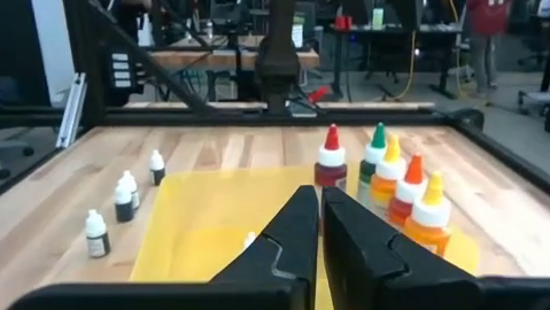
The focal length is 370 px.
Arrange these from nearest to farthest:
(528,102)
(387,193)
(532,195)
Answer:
1. (387,193)
2. (532,195)
3. (528,102)

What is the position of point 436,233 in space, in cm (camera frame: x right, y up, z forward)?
(12.2, -5.9, 27.7)

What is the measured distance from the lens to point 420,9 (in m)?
0.269

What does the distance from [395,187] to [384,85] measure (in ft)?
16.137

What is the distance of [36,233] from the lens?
16.41 inches

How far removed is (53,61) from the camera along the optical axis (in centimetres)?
290.6

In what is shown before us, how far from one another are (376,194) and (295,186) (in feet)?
0.310

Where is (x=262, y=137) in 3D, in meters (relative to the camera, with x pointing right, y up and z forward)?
(-0.023, 0.034, 0.712)

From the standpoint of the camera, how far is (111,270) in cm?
36.3

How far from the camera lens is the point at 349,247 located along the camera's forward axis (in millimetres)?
79

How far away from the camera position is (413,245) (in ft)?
0.232

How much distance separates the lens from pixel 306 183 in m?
0.421

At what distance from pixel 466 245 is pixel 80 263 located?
34.9 centimetres

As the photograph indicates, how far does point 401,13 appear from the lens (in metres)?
0.280

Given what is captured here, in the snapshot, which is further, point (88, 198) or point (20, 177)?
point (20, 177)

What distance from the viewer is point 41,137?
295.6cm

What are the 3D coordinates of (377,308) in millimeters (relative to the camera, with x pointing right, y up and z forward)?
(18, -27, 65)

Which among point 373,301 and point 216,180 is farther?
point 216,180

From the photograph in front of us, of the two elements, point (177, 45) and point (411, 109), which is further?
point (177, 45)

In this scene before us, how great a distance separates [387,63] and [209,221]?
485.7 cm

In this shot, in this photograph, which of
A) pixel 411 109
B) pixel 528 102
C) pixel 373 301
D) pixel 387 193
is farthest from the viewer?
pixel 528 102

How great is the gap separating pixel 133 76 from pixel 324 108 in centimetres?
133.5

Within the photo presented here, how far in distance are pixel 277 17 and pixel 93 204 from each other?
0.407 meters
